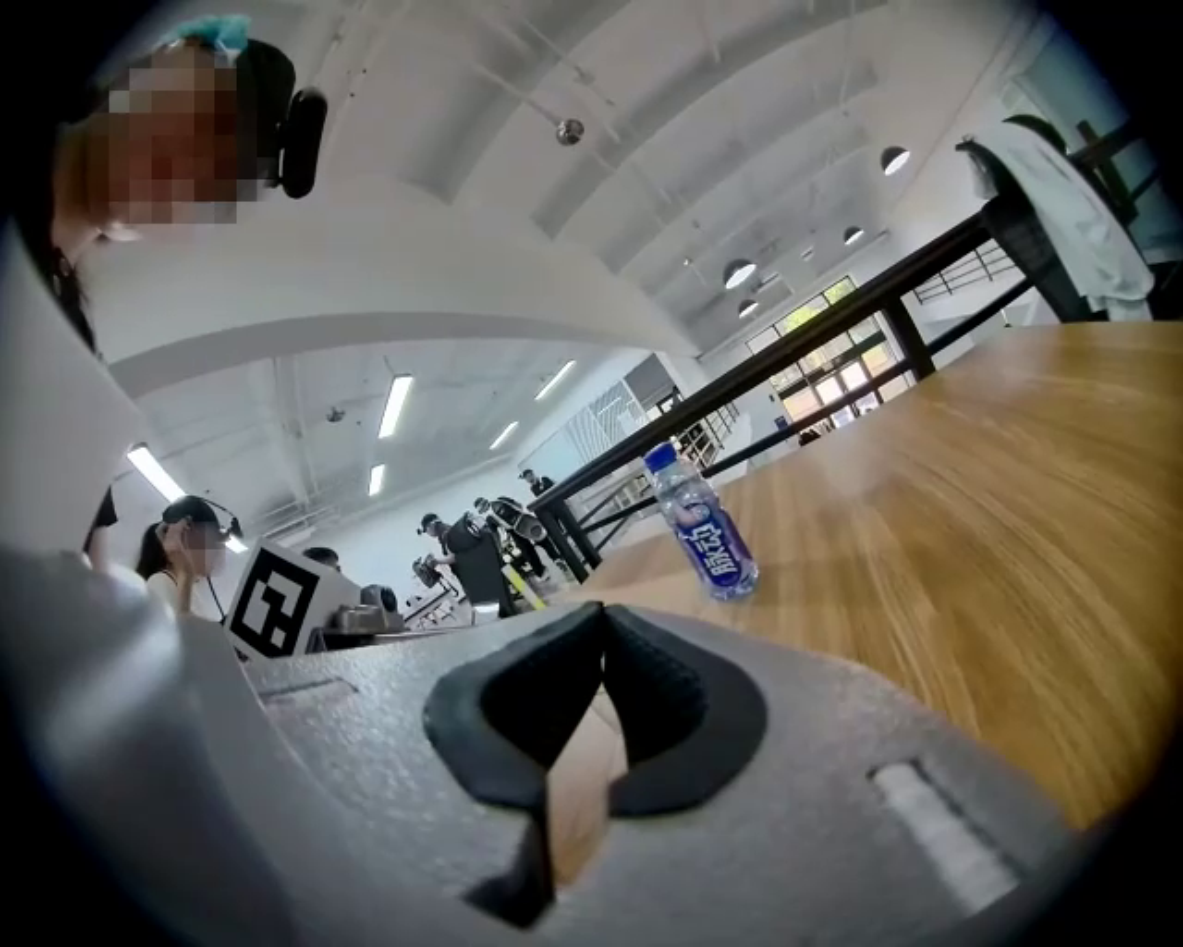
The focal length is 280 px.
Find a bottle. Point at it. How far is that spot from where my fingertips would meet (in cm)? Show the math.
Where the fingertips would meet: at (576, 598), depth ≈ 10.7 cm
Bottle: at (692, 507), depth ≈ 29.9 cm
Forward = object depth - fingertip depth = 29.9 - 10.7 = 19.2 cm
Right of the fingertips ≈ 11.6 cm
Down from the fingertips ≈ -0.8 cm
Total distance = √(forward² + right² + down²) = √(19.2² + 11.6² + (-0.8)²) = 22.4 cm
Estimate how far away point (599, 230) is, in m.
3.126
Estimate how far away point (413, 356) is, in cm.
313.8
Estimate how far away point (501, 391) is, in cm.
504.0
